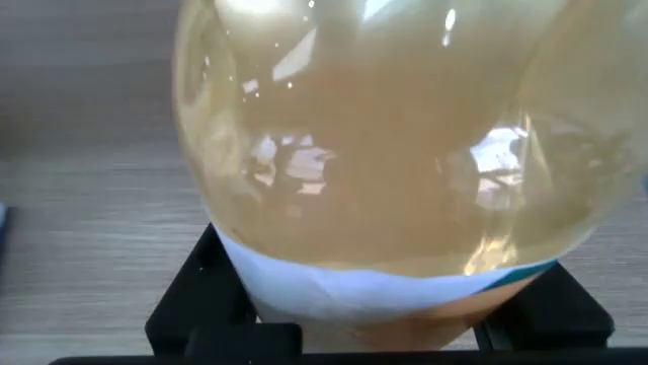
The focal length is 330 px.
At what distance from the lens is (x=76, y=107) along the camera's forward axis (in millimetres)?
289

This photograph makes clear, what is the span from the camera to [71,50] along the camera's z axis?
31.8 centimetres

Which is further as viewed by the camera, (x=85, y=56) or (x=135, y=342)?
(x=85, y=56)

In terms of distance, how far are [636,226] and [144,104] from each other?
15.71 inches

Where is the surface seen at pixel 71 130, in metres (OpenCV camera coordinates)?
(-0.215, -0.043, 0.280)

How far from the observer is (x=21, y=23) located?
33.6cm

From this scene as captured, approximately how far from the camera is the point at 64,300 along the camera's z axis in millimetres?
225

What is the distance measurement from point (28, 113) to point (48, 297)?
0.552 ft

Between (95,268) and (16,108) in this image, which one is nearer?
(95,268)

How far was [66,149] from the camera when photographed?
0.892 feet

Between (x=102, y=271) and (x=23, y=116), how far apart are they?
0.559ft

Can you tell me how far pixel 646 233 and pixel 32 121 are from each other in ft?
1.622

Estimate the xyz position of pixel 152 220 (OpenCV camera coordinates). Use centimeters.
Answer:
(-12.8, 2.9, 24.6)

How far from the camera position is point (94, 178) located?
0.856ft

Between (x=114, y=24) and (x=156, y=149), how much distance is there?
0.529ft

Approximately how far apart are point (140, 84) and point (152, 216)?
130 millimetres

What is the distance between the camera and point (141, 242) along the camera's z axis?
239 mm

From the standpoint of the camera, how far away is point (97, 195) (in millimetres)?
255

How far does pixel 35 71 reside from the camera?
308mm

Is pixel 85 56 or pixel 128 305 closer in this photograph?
pixel 128 305

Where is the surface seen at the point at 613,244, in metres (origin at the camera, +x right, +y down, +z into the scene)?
(0.204, 0.045, 0.230)
